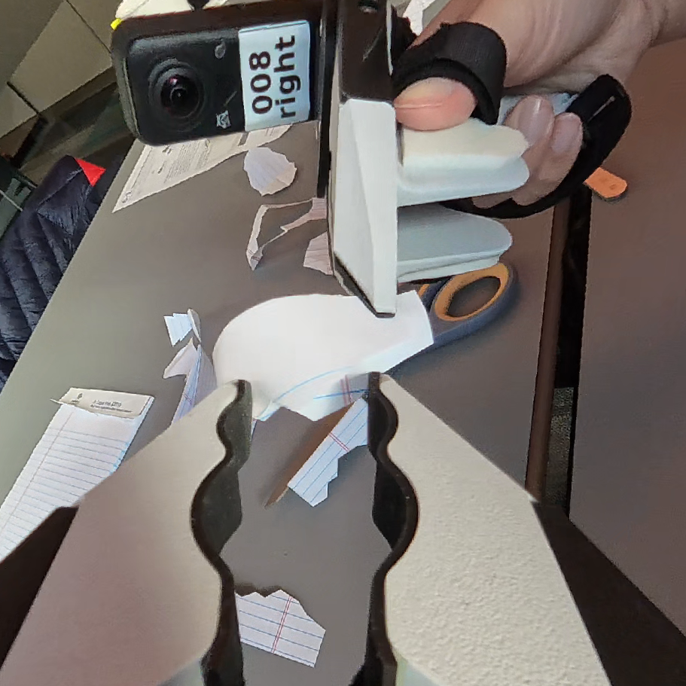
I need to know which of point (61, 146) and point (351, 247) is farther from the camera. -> point (61, 146)
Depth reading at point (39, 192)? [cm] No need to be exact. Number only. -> 109
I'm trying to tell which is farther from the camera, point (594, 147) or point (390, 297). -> point (594, 147)
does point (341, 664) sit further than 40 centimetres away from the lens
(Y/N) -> N
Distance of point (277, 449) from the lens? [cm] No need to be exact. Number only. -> 38
